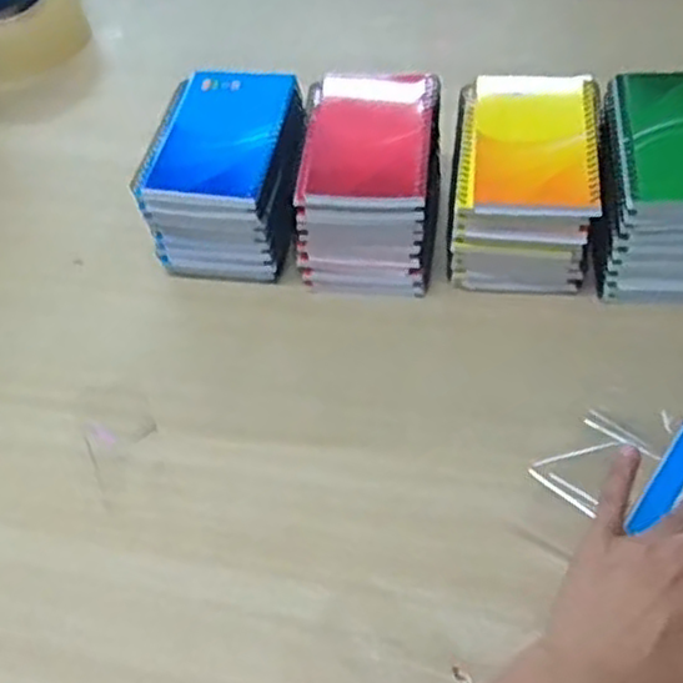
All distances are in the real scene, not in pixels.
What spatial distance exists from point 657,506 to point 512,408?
0.437ft

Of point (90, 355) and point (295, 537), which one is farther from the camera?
point (90, 355)

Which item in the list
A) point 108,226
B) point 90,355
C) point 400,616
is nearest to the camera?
point 400,616

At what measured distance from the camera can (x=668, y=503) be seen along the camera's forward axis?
45.5cm

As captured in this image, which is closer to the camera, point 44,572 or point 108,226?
point 44,572

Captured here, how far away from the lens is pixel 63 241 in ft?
2.34

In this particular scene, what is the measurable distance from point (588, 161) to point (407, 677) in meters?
0.35

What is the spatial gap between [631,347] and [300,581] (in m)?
0.28

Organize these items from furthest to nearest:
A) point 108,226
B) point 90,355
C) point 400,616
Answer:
point 108,226
point 90,355
point 400,616

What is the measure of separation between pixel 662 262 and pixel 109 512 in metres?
0.41

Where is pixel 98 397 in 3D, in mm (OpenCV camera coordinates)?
(-173, 42, 604)

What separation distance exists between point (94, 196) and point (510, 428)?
0.42m

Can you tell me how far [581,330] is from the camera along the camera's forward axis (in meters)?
0.60

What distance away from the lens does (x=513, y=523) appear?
0.52m

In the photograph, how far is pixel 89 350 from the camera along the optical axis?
631 mm

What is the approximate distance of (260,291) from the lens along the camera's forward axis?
0.66m

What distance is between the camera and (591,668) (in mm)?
349

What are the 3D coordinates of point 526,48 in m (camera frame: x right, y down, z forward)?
(0.183, -0.288, 0.873)

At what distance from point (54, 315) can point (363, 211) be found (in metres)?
0.25

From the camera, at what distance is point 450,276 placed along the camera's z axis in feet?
2.10

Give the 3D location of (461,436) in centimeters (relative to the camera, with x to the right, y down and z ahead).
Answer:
(7.9, 6.4, 55.9)

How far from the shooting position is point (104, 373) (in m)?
0.62
